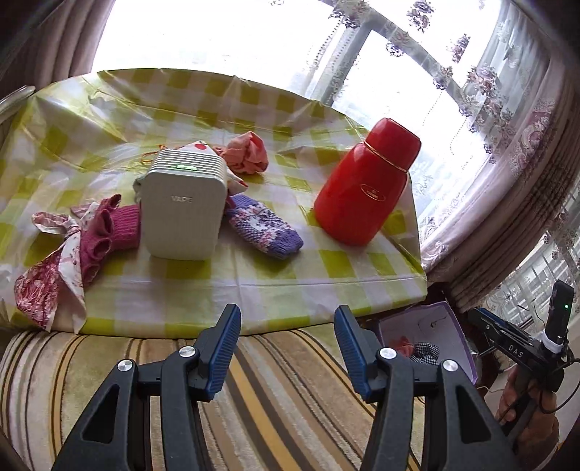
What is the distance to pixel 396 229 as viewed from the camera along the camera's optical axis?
1.536 ft

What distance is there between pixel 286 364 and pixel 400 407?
147 mm

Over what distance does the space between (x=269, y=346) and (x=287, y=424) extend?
3.55 inches

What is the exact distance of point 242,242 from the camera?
30.8 cm

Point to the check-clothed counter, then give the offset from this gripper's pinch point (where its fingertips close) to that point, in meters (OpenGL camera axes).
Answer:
[254, 268], offset (-0.041, 0.011, -0.156)

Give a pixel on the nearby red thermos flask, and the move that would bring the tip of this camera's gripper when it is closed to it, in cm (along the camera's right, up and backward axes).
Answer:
(363,188), offset (12.1, 13.1, -19.6)

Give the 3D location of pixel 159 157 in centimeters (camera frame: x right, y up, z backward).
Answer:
(-12.1, 8.9, -17.7)

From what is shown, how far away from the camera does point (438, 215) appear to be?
1128mm

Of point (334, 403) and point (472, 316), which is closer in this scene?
point (334, 403)

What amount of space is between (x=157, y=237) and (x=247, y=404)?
7.27 inches

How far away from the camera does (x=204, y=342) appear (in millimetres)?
83

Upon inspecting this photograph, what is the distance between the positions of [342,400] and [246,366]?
0.278 ft

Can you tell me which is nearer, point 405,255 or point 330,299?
point 330,299

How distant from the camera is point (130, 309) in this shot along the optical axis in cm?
18.7

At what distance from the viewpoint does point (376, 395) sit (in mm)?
60

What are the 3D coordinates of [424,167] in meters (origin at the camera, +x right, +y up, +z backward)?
(0.649, 0.388, -0.853)

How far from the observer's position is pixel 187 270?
24.7 centimetres

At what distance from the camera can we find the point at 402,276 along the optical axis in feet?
1.325

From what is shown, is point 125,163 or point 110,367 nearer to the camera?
point 110,367
